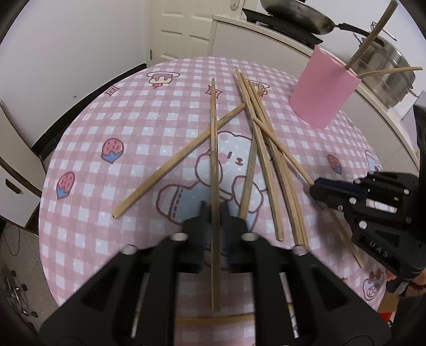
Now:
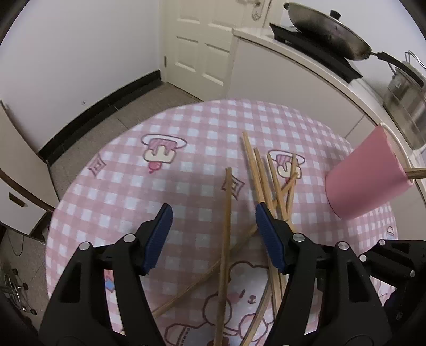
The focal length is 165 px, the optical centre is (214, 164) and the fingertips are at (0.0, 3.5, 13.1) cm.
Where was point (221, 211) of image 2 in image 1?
[206, 103]
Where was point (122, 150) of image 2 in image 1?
[132, 80]
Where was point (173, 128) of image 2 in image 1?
[170, 69]
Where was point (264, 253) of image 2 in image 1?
[242, 127]
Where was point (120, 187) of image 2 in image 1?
[131, 97]
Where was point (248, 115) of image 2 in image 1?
[224, 63]
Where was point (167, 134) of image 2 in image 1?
[165, 71]
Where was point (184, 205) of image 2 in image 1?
[179, 100]
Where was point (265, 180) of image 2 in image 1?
[240, 84]
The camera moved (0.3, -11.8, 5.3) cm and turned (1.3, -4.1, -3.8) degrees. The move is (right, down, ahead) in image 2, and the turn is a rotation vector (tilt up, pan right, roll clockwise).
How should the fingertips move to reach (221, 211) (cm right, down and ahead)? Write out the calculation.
Same point in image 1: (206, 103)
Lens distortion: small
Corrected for the turn = (206, 103) rotated by (-1.3, 4.1, 3.8) degrees = (222, 107)
Shift in y = 107 - 211 = -104 px
Pixels from centre = 107 - 164 = -57 px
Depth = (focal length · move down - pixels from centre · move ahead) / shift = (165 · (-11.8) - (-57) · 5.3) / (-104) = (-1947 - (-302.1)) / (-104) = -1644.9 / (-104) = 15.8 cm
Right of the camera ≈ 0.7 cm
Down from the camera ≈ 4.7 cm
From the fingertips = (right, down, depth) - fingertips = (0.7, 4.7, 15.8) - (0.0, 3.5, 13.1) = (0.7, 1.2, 2.7) cm
Between the fingers? no
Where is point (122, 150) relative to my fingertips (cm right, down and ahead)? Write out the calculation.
Same point in image 1: (132, 80)
Lens distortion: too large to triangulate
Depth by eye ≈ 17.0 cm
Right of the camera ≈ -10.7 cm
Down from the camera ≈ -1.6 cm
From the fingertips = (right, down, depth) - fingertips = (-10.7, -1.6, 17.0) - (0.0, 3.5, 13.1) = (-10.7, -5.1, 3.9) cm
Between the fingers? no
